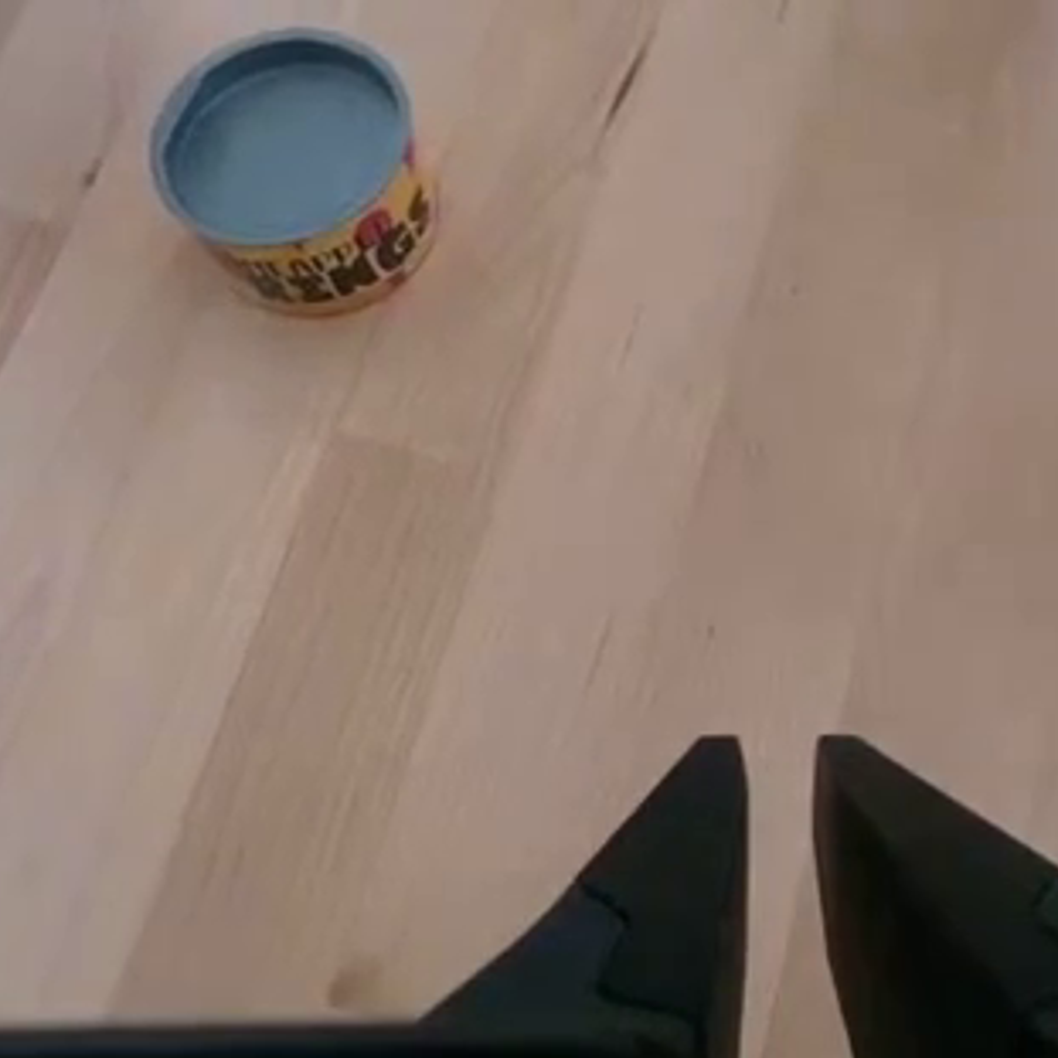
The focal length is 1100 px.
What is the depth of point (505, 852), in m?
0.246
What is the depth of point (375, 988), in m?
0.238
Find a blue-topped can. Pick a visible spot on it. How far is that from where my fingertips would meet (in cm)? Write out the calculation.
Where the fingertips would meet: pixel (791, 799), depth: about 10.9 cm
Blue-topped can: pixel (297, 168), depth: about 27.4 cm
Ahead = object depth - fingertip depth = 27.4 - 10.9 = 16.5 cm
Right of the fingertips: about -10.7 cm
Down from the fingertips: about -13.0 cm
Total distance = sqrt(ahead^2 + right^2 + down^2) = sqrt(16.5^2 + (-10.7)^2 + (-13.0)^2) = 23.6 cm
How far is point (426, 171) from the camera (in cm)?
28.5
